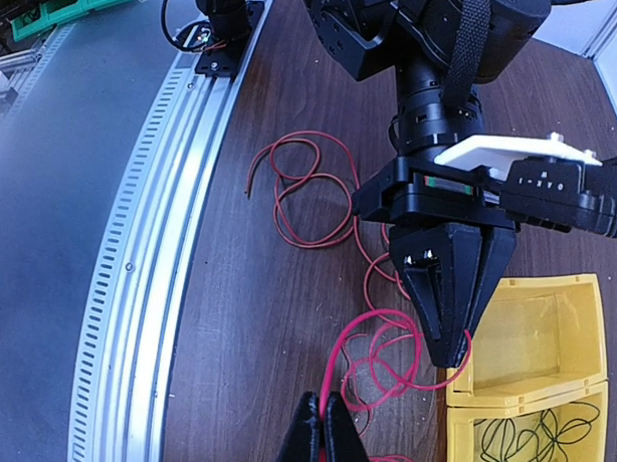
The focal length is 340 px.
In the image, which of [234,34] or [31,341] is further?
[234,34]

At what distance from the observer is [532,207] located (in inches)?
4.11

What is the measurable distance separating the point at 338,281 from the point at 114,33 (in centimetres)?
62.5

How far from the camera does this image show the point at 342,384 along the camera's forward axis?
0.33 metres

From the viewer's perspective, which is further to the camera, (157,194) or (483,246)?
(157,194)

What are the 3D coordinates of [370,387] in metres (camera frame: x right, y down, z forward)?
(0.064, 0.163, 0.326)

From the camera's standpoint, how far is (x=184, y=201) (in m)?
0.40

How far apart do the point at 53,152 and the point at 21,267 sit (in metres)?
0.19

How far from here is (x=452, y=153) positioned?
0.15 meters

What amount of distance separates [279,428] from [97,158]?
1.392ft

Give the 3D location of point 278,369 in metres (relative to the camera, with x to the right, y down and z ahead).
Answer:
(-0.031, 0.143, 0.334)

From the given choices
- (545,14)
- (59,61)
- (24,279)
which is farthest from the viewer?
(59,61)

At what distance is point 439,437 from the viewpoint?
30.4 cm

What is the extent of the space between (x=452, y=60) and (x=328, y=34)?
3.96 inches

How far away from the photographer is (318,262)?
371mm

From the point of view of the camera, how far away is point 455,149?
145 millimetres

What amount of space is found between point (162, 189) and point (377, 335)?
0.31 meters

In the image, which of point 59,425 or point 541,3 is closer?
point 541,3

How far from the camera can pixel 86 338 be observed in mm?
337

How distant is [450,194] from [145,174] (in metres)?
0.39

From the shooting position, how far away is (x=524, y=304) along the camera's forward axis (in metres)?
0.35

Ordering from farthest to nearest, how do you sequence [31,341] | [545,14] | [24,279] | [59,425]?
[24,279] → [31,341] → [59,425] → [545,14]

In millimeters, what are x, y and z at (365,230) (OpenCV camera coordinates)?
(64, -1, 383)
